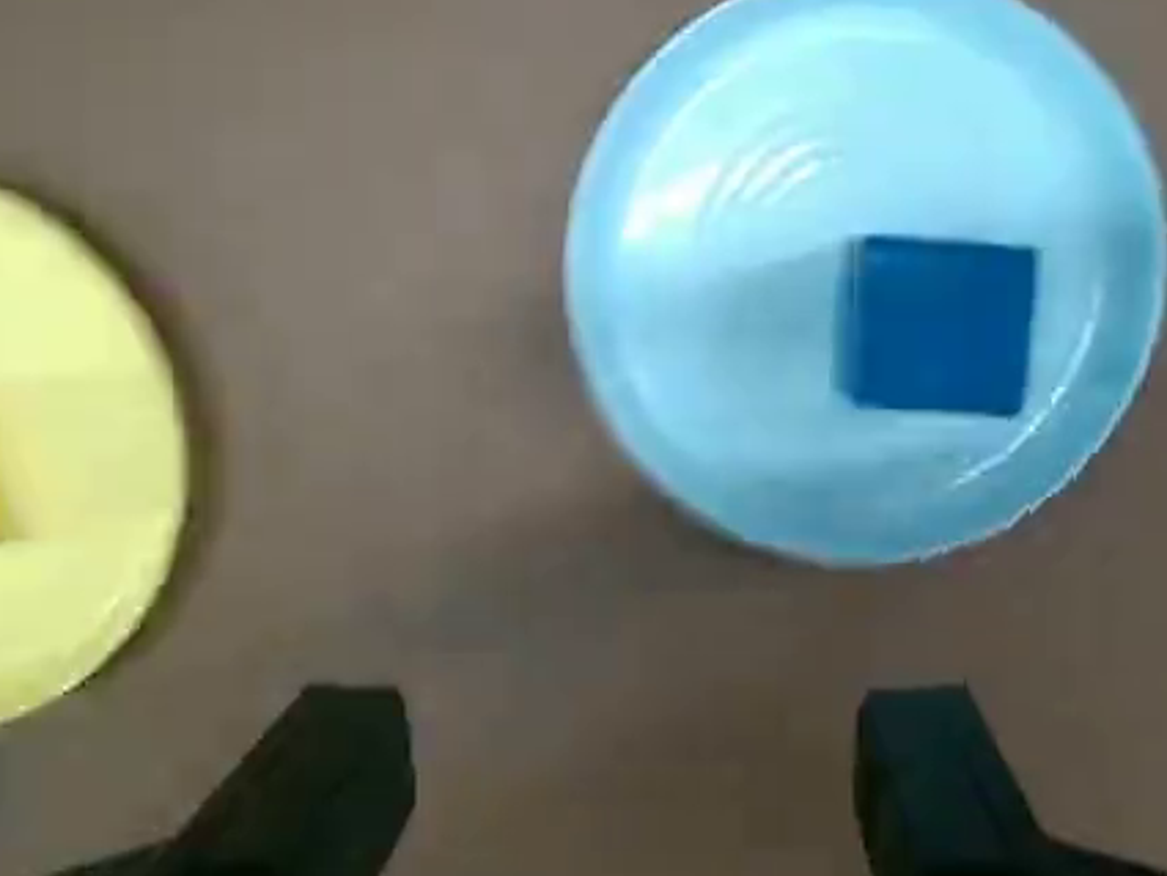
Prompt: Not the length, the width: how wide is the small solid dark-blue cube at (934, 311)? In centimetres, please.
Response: 5.3 centimetres

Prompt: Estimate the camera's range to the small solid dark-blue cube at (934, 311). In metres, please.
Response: 0.297 metres

